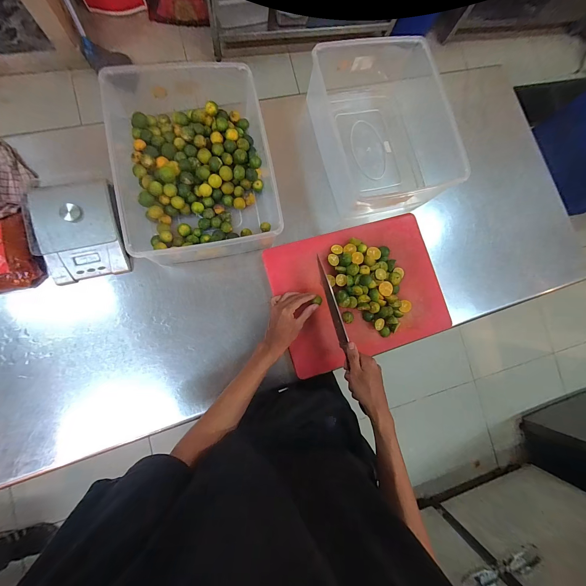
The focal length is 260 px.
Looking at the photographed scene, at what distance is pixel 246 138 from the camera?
598 millimetres

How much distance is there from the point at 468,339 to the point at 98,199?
1818 millimetres

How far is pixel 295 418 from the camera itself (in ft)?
1.510

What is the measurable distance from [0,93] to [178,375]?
5.990 feet

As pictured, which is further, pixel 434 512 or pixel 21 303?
pixel 434 512

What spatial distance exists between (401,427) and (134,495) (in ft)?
4.961

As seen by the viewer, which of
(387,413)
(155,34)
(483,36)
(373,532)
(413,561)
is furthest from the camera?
(483,36)

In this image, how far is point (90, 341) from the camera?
53.7 cm

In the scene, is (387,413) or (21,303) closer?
(387,413)

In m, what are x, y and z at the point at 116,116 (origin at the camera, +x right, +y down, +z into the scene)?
(-0.339, -0.340, 0.506)

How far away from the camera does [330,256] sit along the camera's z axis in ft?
1.979

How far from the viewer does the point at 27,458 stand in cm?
50.6

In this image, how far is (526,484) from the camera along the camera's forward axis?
1.255 m

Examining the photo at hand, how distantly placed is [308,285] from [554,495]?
1.570 meters

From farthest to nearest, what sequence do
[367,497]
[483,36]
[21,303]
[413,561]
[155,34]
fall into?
[483,36], [155,34], [21,303], [367,497], [413,561]

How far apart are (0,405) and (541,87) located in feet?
9.664

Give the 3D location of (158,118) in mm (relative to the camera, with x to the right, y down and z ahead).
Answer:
(-301, -392, 588)

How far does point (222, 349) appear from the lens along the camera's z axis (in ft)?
1.905

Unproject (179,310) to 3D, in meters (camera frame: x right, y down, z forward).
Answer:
(-0.249, 0.039, 0.577)

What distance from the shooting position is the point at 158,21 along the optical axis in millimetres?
1469

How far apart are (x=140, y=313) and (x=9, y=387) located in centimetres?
27.0

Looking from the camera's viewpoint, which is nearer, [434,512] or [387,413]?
[387,413]

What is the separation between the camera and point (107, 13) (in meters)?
1.363
